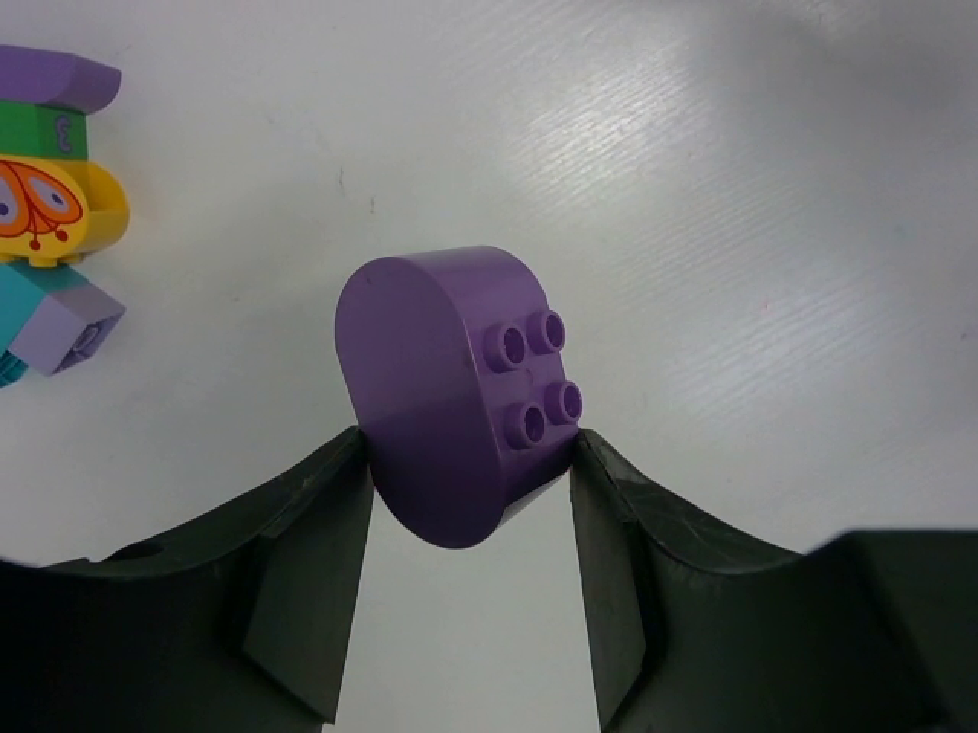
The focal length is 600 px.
If a laser pointer's dot moved from the green brick located at x=35, y=130 to the lilac block located at x=450, y=336 on a screen displaying this picture, would it travel left or right? Return JSON.
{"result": "right"}
Suppose the lilac block located at x=450, y=336 is dragged straight away from the green brick located at x=35, y=130. Which way does it move in the camera's view, left or right? Return JSON.
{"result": "right"}
